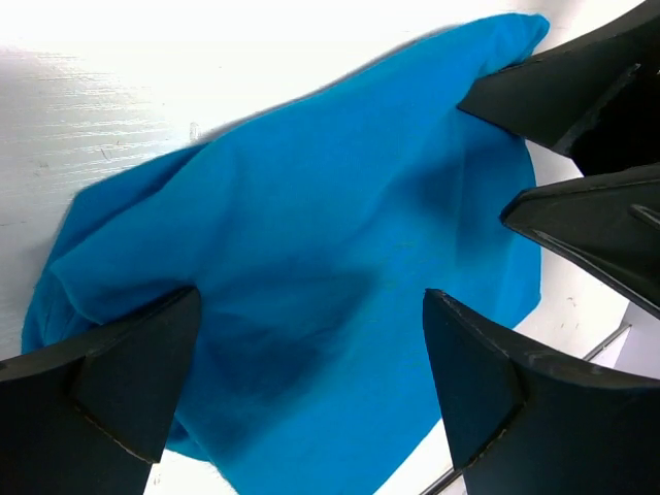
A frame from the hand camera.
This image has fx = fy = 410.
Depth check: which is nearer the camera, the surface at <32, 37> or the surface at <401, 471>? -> surface at <32, 37>
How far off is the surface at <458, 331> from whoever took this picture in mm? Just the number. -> 108
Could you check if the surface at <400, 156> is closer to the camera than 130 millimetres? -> No
